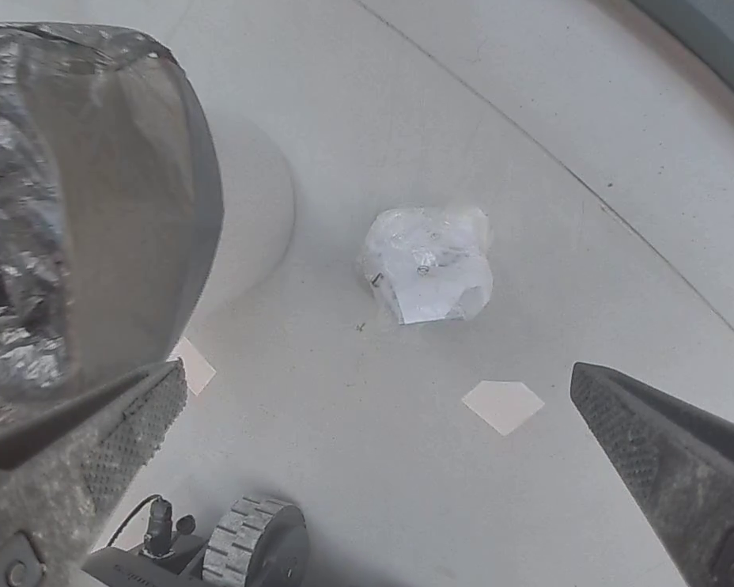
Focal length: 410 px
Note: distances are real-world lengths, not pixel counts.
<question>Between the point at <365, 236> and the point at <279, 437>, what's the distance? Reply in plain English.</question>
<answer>Between the point at <365, 236> and the point at <279, 437>, the distance is 24 centimetres.</answer>
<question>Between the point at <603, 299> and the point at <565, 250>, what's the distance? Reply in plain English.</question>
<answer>Between the point at <603, 299> and the point at <565, 250>, the distance is 5 centimetres.</answer>
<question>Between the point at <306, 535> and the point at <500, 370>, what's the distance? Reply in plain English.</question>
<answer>Between the point at <306, 535> and the point at <500, 370>, the distance is 30 centimetres.</answer>
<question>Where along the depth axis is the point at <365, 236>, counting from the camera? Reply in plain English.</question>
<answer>The distance between the lens and the point at <365, 236> is 32 centimetres.</answer>
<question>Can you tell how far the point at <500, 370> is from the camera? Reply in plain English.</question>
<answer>From the lens, the point at <500, 370> is about 33 centimetres away.</answer>
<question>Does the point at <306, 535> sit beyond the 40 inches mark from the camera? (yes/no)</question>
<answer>no</answer>
